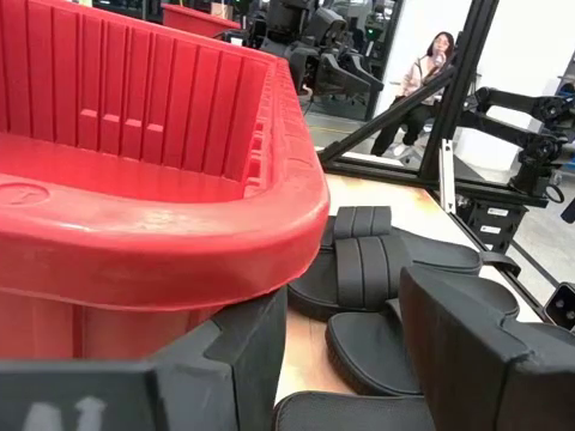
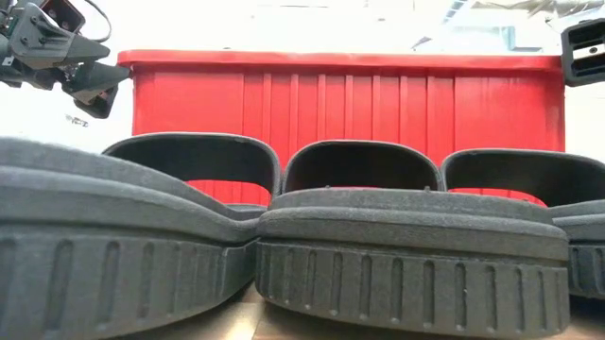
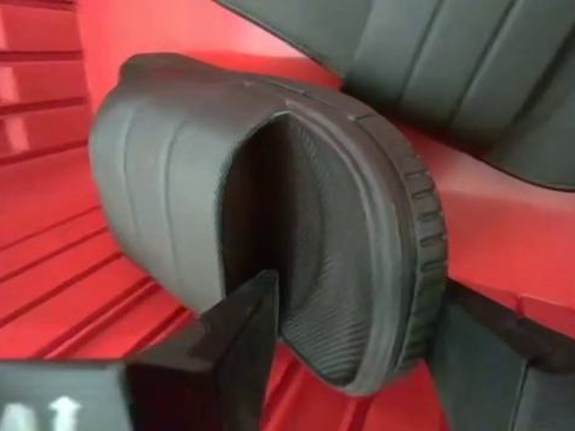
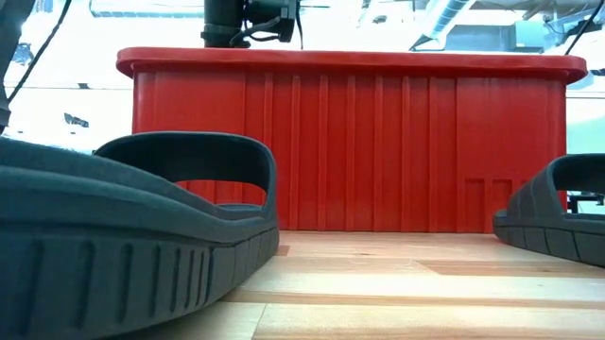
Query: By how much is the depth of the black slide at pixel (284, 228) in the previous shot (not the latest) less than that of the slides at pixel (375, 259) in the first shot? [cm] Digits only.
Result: 26.2
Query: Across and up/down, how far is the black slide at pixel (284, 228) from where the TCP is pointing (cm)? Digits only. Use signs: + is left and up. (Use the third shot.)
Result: (+1.9, +1.0)
